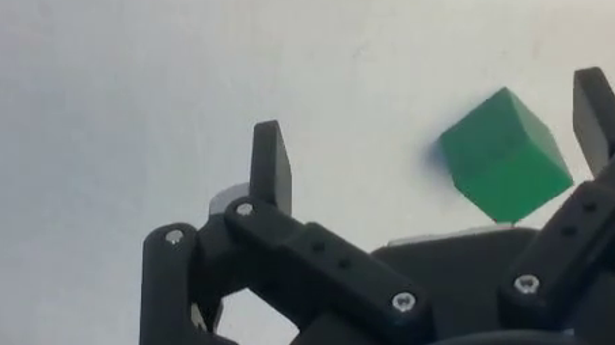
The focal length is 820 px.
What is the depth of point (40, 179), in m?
0.503
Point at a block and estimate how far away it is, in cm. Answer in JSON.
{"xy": [505, 163], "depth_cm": 45.6}
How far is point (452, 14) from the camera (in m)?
0.447
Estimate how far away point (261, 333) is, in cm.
62.0
